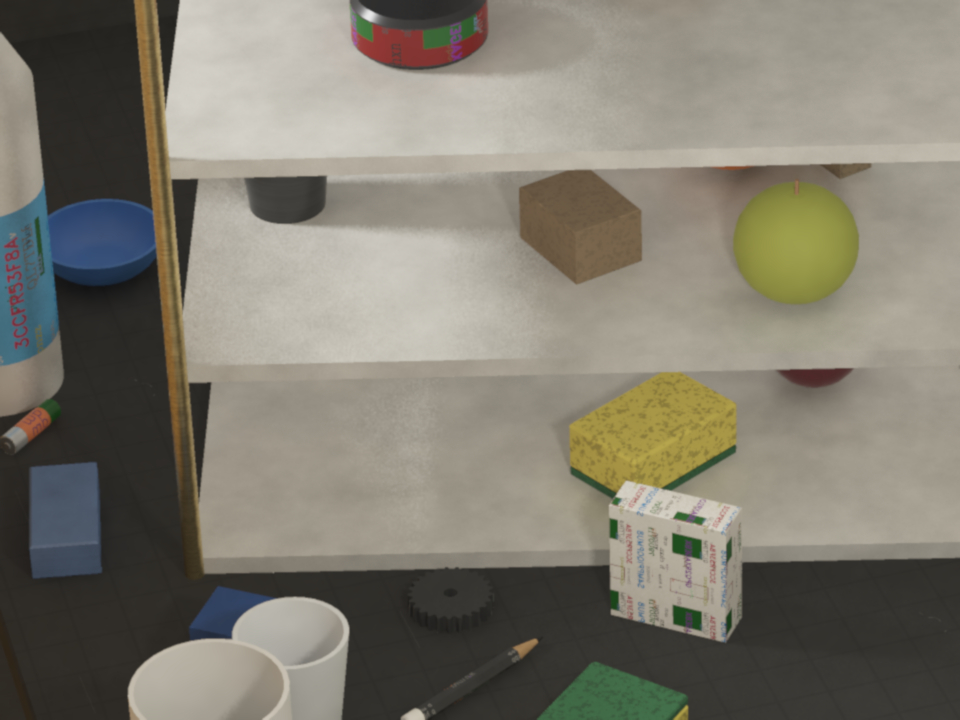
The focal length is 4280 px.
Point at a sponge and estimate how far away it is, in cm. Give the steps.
Location: (653, 435)
Edge pixels: (581, 480), (725, 397)
Span in pixels = sqrt((725 - 581)^2 + (480 - 397)^2) = 166 px
Real span ≈ 10.7 cm
Distance = focal length * real span / span in pixels = 4280 * 10.7 / 166 = 275.9 cm
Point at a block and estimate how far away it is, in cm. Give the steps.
Location: (65, 520)
Edge pixels: (30, 521), (99, 519)
Span in pixels = sqrt((99 - 30)^2 + (521 - 519)^2) = 69 px
Real span ≈ 4.4 cm
Distance = focal length * real span / span in pixels = 4280 * 4.4 / 69 = 272.9 cm
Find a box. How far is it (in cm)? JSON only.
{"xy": [580, 224], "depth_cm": 266.5}
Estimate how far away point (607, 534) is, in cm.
270.9
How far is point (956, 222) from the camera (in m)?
2.726
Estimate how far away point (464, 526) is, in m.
2.721
